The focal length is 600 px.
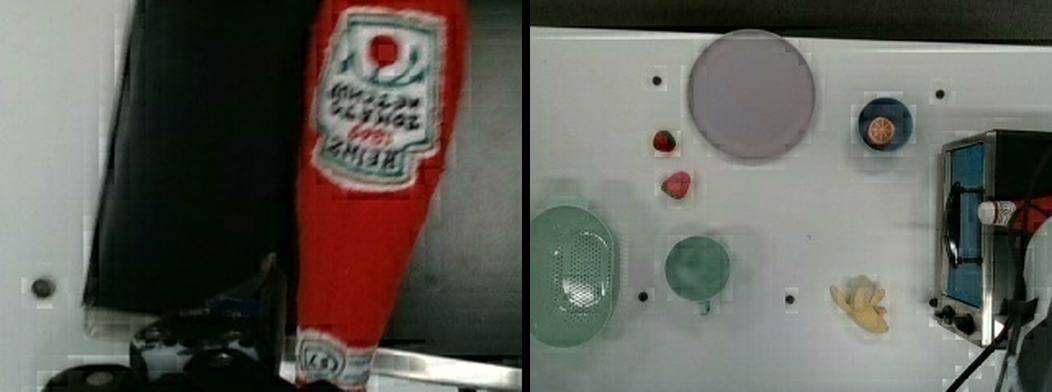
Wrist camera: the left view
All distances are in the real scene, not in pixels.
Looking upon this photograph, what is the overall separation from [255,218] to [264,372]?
0.244m

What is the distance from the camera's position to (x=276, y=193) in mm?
344

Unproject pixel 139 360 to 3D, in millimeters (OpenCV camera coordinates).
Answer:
(-22, 30, 111)

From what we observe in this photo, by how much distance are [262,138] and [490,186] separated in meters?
0.133

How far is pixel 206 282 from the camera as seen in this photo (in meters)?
0.346

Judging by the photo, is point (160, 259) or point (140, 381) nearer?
point (140, 381)

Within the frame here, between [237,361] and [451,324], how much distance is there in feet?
0.872

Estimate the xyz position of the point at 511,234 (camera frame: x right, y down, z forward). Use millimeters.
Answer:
(143, 22, 335)

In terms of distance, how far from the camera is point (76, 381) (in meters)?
0.097

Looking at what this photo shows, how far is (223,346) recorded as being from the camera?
11.1 cm

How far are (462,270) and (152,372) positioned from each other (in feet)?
0.873

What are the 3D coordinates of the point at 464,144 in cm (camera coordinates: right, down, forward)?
(11.6, -2.9, 33.5)

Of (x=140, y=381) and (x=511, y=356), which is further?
(x=511, y=356)

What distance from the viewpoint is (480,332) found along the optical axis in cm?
33.8

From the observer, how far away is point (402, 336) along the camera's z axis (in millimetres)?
342

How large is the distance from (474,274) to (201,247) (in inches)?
6.19

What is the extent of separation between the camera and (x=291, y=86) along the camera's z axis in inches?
13.57

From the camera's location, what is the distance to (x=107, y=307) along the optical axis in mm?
352

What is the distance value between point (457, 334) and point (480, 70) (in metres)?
0.152

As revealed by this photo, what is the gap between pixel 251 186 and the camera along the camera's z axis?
34.6 centimetres
